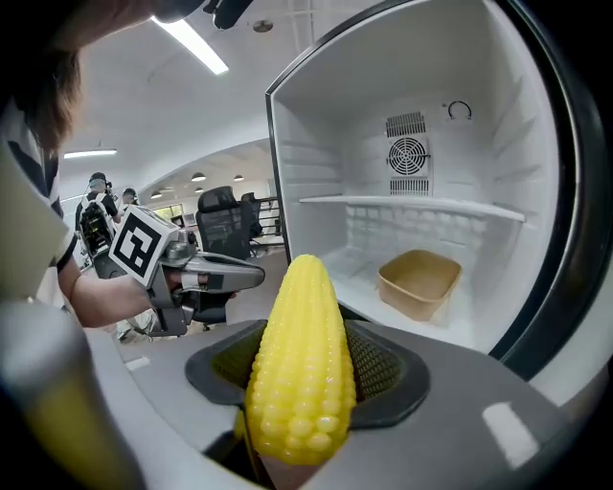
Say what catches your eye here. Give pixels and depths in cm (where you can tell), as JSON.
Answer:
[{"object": "white wire shelf", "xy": [412, 203]}, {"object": "tan tray", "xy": [418, 282], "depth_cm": 24.6}, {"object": "open white fridge", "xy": [459, 172]}, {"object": "yellow corn cob", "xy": [300, 364]}]

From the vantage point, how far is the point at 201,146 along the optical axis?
241.3 cm

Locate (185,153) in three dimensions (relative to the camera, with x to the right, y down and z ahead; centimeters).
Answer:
(-279.9, -214.6, 243.7)

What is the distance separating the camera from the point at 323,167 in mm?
337

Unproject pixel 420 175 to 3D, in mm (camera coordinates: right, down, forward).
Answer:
(241, -149, 243)

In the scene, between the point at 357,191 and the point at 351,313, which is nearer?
the point at 351,313

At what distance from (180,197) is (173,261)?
19.516 feet

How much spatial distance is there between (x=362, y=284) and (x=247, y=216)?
1.001 m

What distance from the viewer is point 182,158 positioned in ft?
8.153

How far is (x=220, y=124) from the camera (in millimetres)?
2191

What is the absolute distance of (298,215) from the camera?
32.6cm

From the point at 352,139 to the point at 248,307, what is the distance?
51.8cm

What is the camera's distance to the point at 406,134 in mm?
231

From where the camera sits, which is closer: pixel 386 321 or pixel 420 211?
pixel 386 321

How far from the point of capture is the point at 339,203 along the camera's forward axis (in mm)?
400

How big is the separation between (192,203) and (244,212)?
15.145ft

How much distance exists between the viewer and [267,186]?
4064 millimetres

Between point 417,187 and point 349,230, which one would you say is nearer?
point 417,187
